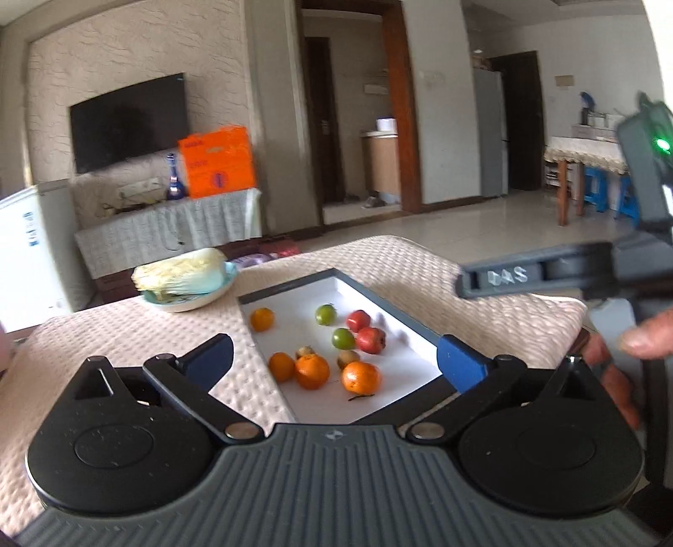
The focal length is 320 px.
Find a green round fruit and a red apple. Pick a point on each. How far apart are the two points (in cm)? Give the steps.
Green round fruit: at (342, 337), depth ≈ 37.7 cm
Red apple: at (370, 338), depth ≈ 35.8 cm
Gap in the image plane ≈ 3.2 cm
Depth gap = 37.7 − 35.8 = 1.9 cm
Straight-line distance = √(gap in the image plane² + depth gap²) = √(3.2² + 1.9²) = 3.7 cm
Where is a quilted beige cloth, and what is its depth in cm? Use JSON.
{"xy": [536, 329], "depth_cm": 34.2}
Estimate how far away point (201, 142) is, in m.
1.593
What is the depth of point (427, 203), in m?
2.872
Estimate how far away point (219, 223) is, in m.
1.801
